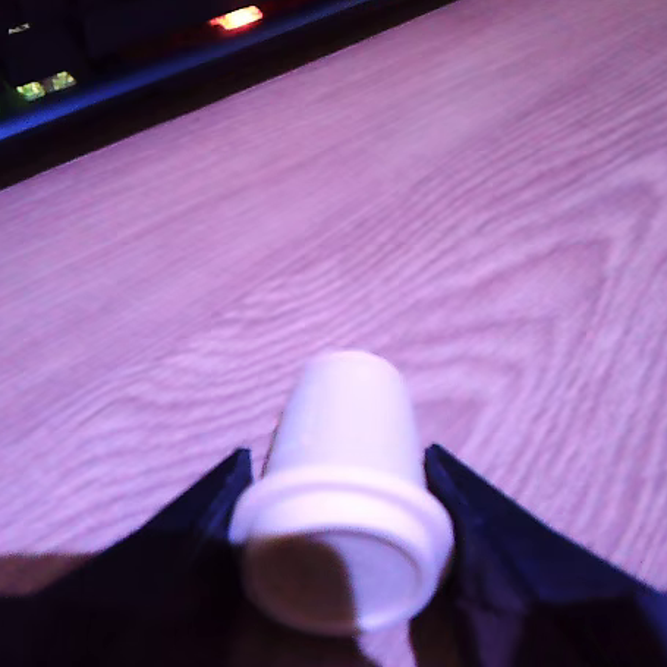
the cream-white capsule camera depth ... 9.4 centimetres
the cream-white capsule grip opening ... 3.2 centimetres
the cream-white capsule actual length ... 4.5 centimetres
